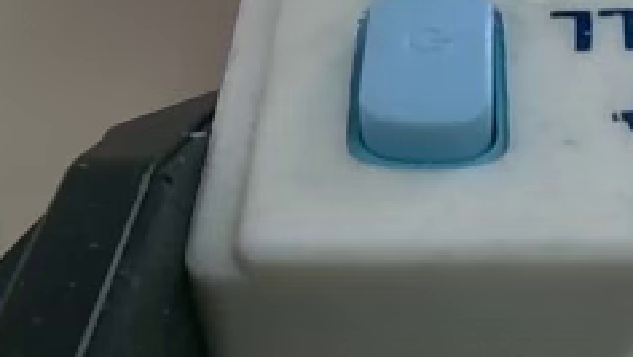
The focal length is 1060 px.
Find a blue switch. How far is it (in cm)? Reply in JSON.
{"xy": [427, 65], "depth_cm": 8.8}
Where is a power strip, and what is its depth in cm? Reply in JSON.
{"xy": [572, 199], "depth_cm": 8.1}
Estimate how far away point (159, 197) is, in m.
0.078
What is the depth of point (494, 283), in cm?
7.9
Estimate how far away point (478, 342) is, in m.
0.084
